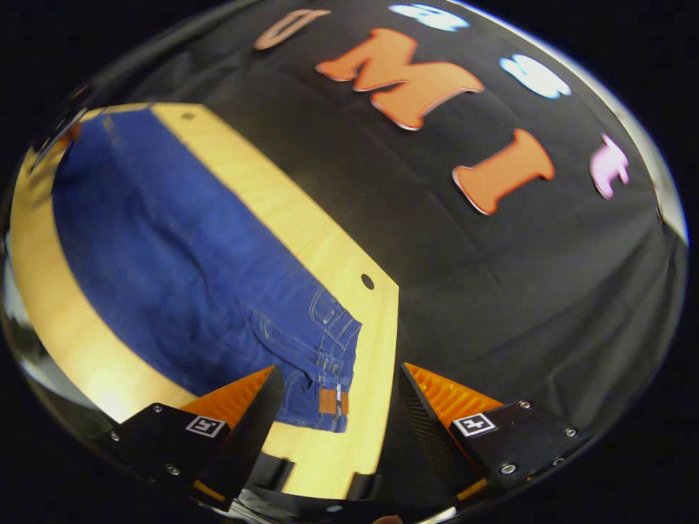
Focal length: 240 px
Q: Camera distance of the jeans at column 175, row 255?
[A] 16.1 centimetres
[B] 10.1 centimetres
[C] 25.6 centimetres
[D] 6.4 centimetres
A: [C]
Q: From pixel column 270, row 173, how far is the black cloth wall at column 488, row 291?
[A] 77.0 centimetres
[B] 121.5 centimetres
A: [A]
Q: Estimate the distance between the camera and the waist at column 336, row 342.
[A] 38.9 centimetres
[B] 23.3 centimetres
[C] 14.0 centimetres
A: [A]
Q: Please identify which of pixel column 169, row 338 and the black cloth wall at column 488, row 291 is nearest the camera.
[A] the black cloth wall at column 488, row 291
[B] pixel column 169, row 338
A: [B]
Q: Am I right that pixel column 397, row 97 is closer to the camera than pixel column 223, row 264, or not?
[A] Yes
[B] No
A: [B]
